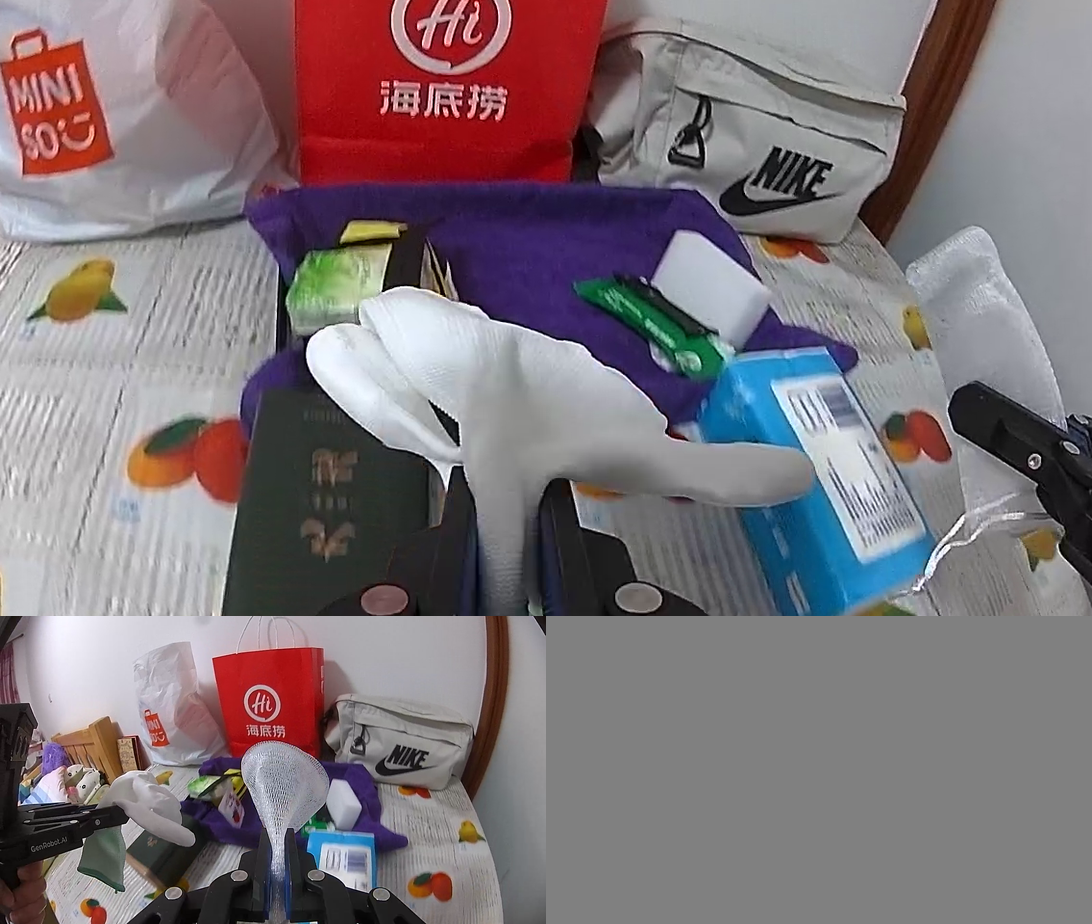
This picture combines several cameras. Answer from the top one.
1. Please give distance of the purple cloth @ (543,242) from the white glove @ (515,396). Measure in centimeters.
Around 34.8 centimeters, point to point.
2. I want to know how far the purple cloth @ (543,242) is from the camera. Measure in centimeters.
That's 45.9 centimeters.
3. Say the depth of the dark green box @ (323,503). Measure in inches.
The camera is 8.5 inches from the dark green box @ (323,503).
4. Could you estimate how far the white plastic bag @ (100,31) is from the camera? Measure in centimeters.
25.6 centimeters or so.
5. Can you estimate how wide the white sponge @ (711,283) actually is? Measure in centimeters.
Somewhere near 5.0 centimeters.
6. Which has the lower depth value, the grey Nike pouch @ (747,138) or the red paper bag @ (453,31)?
The red paper bag, by the look of it.
